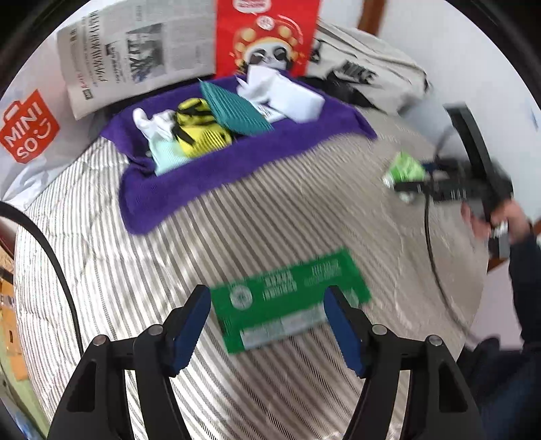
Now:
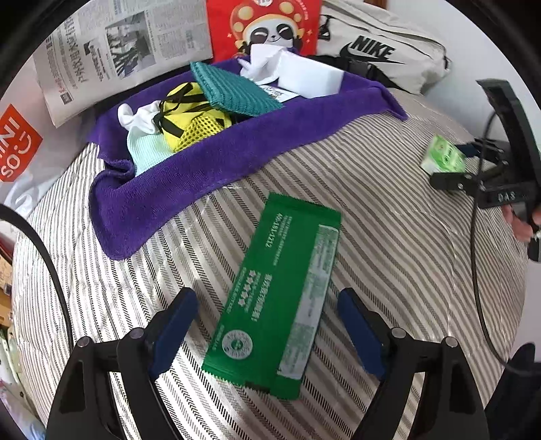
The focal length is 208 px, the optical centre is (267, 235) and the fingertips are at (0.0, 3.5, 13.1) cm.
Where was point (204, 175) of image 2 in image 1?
[209, 176]
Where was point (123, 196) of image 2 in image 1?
[148, 187]
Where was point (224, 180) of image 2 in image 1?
[224, 181]
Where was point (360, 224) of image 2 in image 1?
[326, 223]
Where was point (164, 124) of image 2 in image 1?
[179, 133]
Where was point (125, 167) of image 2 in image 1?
[147, 163]
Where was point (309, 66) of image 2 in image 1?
[296, 93]
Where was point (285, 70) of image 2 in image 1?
[276, 93]
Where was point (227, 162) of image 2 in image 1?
[227, 169]
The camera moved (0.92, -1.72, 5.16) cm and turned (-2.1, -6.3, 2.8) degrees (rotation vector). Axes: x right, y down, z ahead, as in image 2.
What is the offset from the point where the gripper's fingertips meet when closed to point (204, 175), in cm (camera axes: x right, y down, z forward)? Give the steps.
Same point in image 1: (209, 176)
Lens distortion: small
Without the rotation = (209, 176) rotated by (2.1, 6.3, -2.8) degrees = (230, 172)
Disparity in x = 230 - 204 = 26 px
Pixels from centre = 230 - 267 = -37 px
Depth = (focal length · move right - pixels from centre · move ahead) / disparity = (208 · 0.92 - (-37) · 5.16) / 26 = (191.36 - (-190.92)) / 26 = 382.28 / 26 = 14.7 cm
Right of the camera ≈ -4.8 cm
Down from the camera ≈ -4.5 cm
From the fingertips = (right, down, depth) - fingertips = (-4.8, -4.5, 14.7) - (0.0, 3.5, 13.1) = (-4.8, -8.0, 1.6) cm
Would the fingertips close on that exact spot? no
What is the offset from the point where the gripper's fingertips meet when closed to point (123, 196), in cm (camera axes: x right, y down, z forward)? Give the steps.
Same point in image 1: (148, 187)
Lens distortion: too large to triangulate
Depth by eye ≈ 11.1 cm
Right of the camera ≈ -9.4 cm
Down from the camera ≈ -2.5 cm
From the fingertips = (right, down, depth) - fingertips = (-9.4, -2.5, 11.1) - (0.0, 3.5, 13.1) = (-9.4, -6.0, -2.0) cm
Would the fingertips close on that exact spot? no
